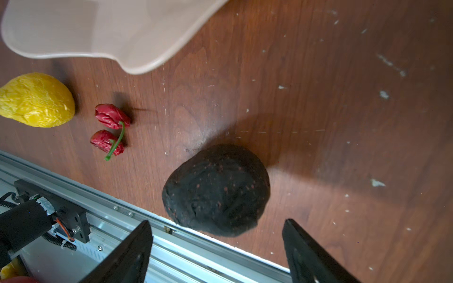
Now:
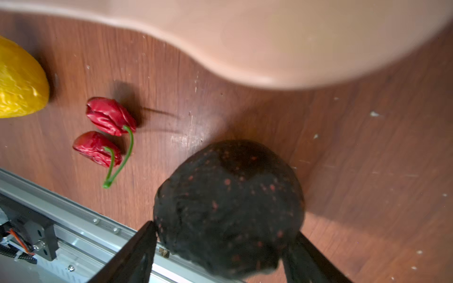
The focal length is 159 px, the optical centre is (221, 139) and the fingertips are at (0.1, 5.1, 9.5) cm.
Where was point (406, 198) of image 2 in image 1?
[322, 149]
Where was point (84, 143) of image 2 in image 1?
[96, 137]
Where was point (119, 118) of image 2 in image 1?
[116, 116]
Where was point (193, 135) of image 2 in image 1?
[168, 123]
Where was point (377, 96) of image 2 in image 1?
[279, 73]
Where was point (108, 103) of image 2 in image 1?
[108, 107]
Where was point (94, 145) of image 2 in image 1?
[103, 138]
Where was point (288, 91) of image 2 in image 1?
[222, 81]
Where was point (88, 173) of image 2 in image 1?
[104, 165]
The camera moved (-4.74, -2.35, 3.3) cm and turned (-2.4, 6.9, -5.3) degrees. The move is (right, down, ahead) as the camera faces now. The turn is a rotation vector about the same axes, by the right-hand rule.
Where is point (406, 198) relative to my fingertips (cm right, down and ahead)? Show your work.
Match in image 1: (322, 149)
Lens distortion: small
Without the rotation = (322, 149) rotated by (2.4, -6.9, 5.3) degrees = (296, 150)
Parallax in x = 296 - 406 = -110 px
Pixels from centre = 296 - 221 = 75 px
Depth = (focal length * move right - pixels from centre * move ahead) / parallax = (159 * (-4.74) - 75 * 3.3) / (-110) = (-753.66 - 247.5) / (-110) = -1001.16 / (-110) = 9.1 cm
Right of the camera ≈ 10.6 cm
Down from the camera ≈ 3.1 cm
Offset = (right, down, depth) - fingertips = (10.6, 3.1, 9.1) - (0.1, 5.1, 9.5) = (10.5, -2.0, -0.4) cm
If I closed now, would that point be between the fingertips? no
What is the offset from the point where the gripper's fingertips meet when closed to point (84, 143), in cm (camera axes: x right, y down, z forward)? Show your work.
Match in image 1: (96, 137)
Lens distortion: small
Without the rotation = (96, 137) rotated by (2.4, -6.9, 5.3) degrees = (62, 116)
Parallax in y = 116 - 143 = -27 px
Pixels from centre = 116 - 139 = -23 px
Depth = (focal length * move down - pixels from centre * move ahead) / parallax = (159 * (-2.35) - (-23) * 3.3) / (-27) = (-373.65 - (-75.9)) / (-27) = -297.75 / (-27) = 11.0 cm
Right of the camera = (x - centre x) * depth / focal length = (84 - 221) * 11.0 / 159 = -9.5 cm
Down from the camera = (y - centre y) * depth / focal length = (143 - 139) * 11.0 / 159 = 0.3 cm
Offset = (right, down, depth) - fingertips = (-9.5, 0.3, 11.0) - (0.1, 5.1, 9.5) = (-9.6, -4.8, 1.5) cm
If I closed now, would that point be between the fingertips? no
